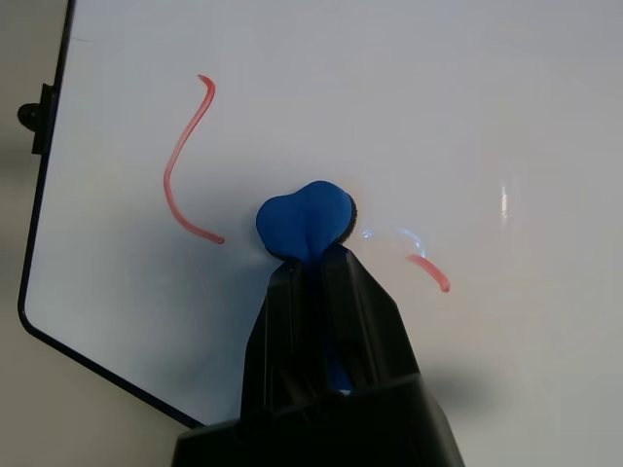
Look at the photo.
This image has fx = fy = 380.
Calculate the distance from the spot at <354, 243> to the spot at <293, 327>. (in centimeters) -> 6.0 cm.
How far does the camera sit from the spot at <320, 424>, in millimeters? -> 65 mm.
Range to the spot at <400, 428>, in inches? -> 2.4 in.
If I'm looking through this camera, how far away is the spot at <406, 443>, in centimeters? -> 5.8 cm.
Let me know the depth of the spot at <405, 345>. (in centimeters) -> 8.3 cm.
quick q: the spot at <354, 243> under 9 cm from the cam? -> No.
